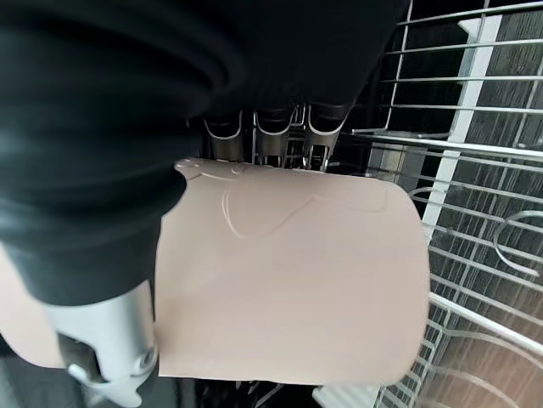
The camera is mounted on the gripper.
For the spot at 81,274 and the spot at 305,252, which is farther from the camera? Reply in plain English.

The spot at 305,252 is more distant.

For the spot at 284,371 and the spot at 150,307, which is farther from the camera? Reply in plain English.

The spot at 284,371 is more distant.

For the spot at 240,73 and the spot at 190,211, which is farther from the camera? Reply in plain English.

The spot at 190,211 is more distant.

For this image, is the spot at 71,360 less than 0.032m away from the camera?

no

